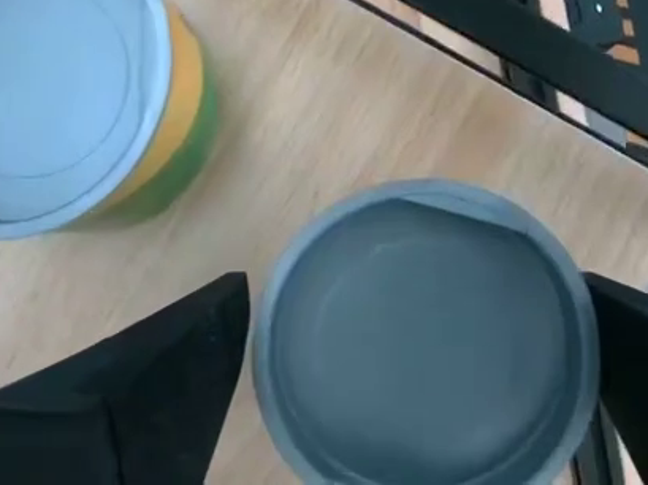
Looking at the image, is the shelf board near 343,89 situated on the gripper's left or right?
left
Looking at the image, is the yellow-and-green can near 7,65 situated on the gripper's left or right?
left
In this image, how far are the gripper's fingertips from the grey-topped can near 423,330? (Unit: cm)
0.9 centimetres
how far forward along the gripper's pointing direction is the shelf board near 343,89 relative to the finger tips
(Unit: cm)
4.2 centimetres
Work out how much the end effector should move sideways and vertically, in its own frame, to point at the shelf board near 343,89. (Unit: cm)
1.8 centimetres left / 3.6 centimetres up
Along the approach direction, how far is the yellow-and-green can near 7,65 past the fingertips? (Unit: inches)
0.4 inches
